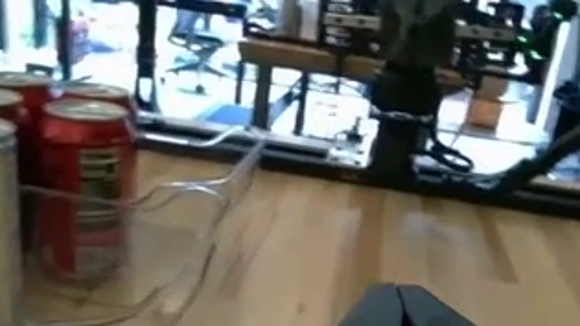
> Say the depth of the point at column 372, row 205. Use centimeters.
58.5 cm.
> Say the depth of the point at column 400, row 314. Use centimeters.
8.7 cm.
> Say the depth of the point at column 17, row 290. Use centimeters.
35.4 cm.
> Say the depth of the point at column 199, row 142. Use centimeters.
67.4 cm.
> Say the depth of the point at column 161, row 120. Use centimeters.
76.0 cm.
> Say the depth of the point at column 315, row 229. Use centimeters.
52.2 cm.
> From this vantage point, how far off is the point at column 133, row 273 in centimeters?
42.4 cm.
